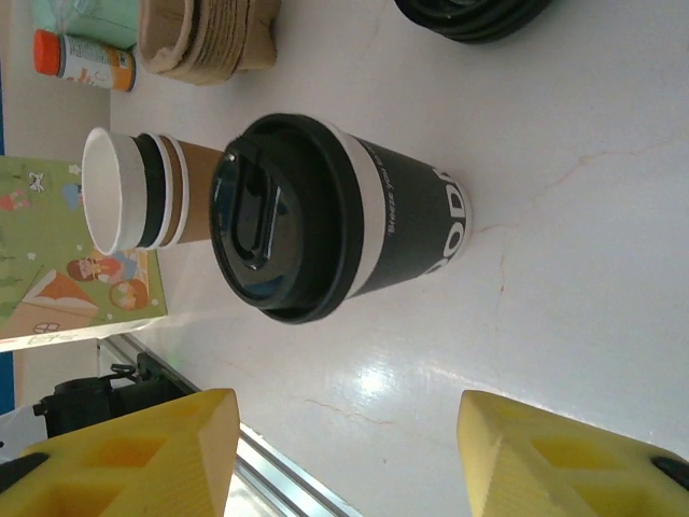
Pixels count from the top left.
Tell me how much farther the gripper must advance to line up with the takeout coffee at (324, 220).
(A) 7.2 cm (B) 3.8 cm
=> (A)
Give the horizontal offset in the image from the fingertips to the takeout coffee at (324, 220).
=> 0.8 cm to the left
